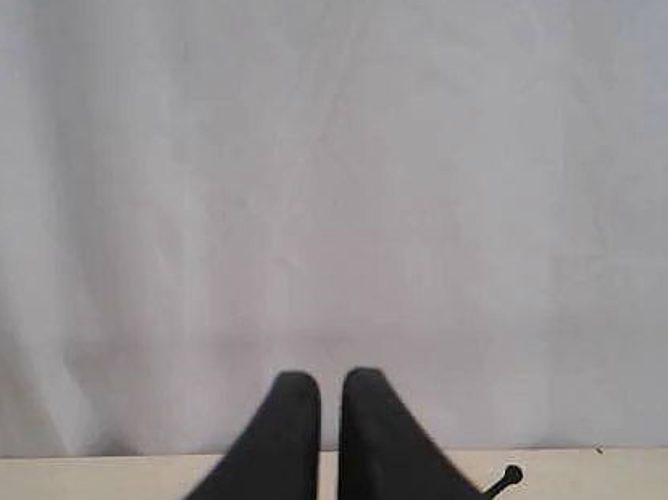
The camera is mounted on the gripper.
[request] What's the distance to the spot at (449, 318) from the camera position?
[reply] 710 mm
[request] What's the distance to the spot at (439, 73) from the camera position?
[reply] 652 mm
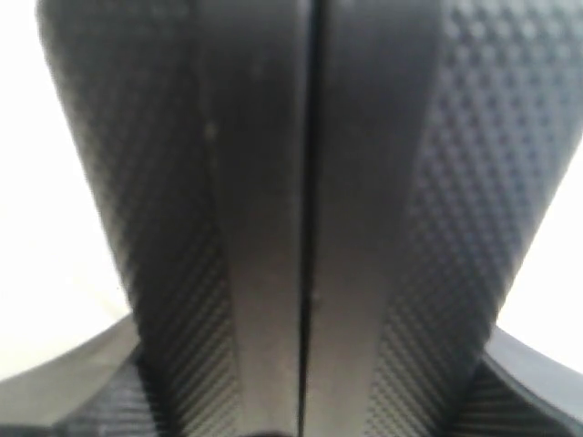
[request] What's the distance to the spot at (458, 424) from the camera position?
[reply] 82 mm
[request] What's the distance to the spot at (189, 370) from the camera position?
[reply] 81 mm
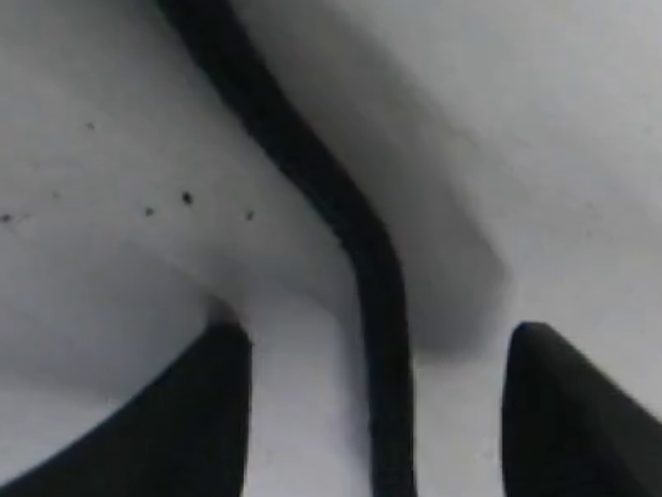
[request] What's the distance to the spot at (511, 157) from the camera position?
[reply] 112 mm
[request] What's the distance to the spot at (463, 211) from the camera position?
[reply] 116 mm
